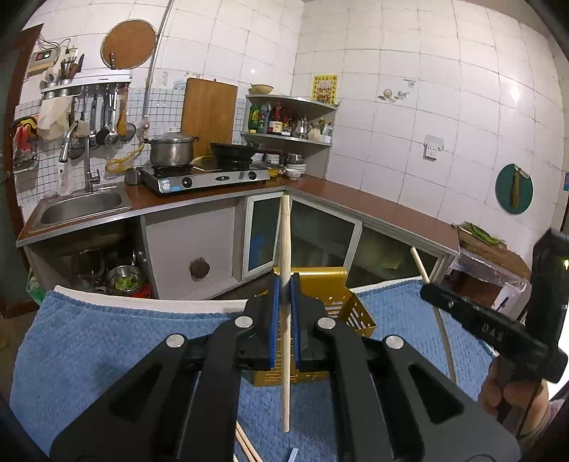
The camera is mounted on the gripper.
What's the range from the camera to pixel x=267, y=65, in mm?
approximately 1525 mm
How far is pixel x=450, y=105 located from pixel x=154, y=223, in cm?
approximately 191.1 cm
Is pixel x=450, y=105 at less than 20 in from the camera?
no
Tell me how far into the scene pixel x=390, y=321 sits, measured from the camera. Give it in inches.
approximately 16.3 in
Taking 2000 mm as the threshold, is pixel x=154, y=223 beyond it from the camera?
no
